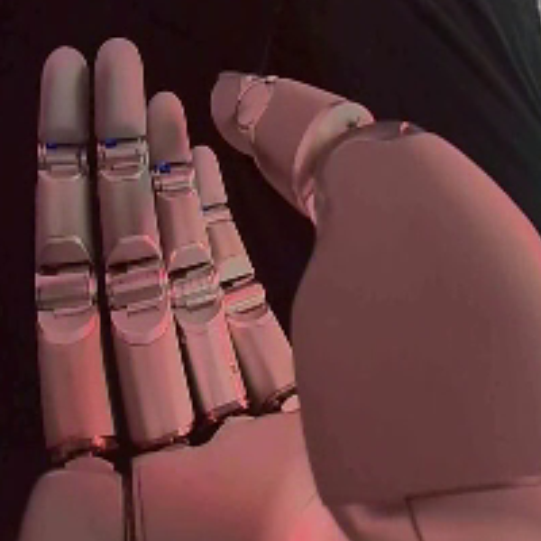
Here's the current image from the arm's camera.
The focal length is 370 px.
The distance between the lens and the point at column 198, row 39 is 0.565 m.
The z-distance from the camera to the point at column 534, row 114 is 0.997 m.
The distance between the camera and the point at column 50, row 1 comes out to 0.458 m.
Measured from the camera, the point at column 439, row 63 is 0.813 m away.
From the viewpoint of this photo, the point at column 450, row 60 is 0.834 m away.
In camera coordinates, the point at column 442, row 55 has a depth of 0.822 m.
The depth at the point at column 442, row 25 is 0.840 m.
